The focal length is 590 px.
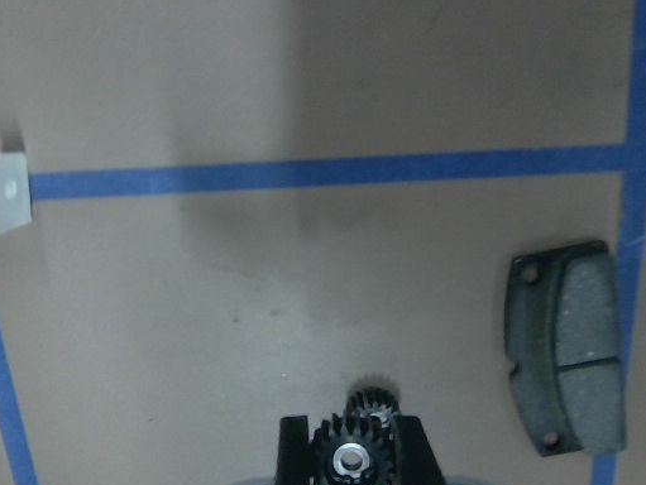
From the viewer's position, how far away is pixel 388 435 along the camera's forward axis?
15.4 cm

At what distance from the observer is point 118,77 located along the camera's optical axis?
0.641ft

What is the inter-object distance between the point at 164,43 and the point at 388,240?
0.339ft

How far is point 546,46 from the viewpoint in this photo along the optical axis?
19.8 centimetres

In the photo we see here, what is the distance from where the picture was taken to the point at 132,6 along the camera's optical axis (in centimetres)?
18.9

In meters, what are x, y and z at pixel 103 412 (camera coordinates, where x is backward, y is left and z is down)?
(-0.235, 0.089, 0.069)

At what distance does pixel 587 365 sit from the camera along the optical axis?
22.4cm

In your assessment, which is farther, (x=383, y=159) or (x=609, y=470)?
(x=609, y=470)

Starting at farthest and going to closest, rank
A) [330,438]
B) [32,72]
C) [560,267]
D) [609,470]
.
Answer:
[609,470] > [560,267] > [32,72] > [330,438]

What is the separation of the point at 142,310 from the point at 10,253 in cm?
5.2

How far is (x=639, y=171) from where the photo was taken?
0.697ft

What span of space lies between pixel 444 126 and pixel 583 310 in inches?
3.32

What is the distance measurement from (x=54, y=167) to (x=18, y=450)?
123mm

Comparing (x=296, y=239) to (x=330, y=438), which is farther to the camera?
(x=296, y=239)

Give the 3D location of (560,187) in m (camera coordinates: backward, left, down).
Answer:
(-0.213, -0.085, -0.020)

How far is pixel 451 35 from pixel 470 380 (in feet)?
0.431

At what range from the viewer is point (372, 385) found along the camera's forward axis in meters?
0.236

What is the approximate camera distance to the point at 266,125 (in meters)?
0.202

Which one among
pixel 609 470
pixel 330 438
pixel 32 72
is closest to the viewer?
pixel 330 438

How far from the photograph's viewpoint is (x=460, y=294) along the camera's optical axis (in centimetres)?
22.5

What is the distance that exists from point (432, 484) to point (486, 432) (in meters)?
0.136

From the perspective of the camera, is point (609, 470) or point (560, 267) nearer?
point (560, 267)

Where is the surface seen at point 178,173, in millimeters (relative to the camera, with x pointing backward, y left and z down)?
(-206, 51, -24)
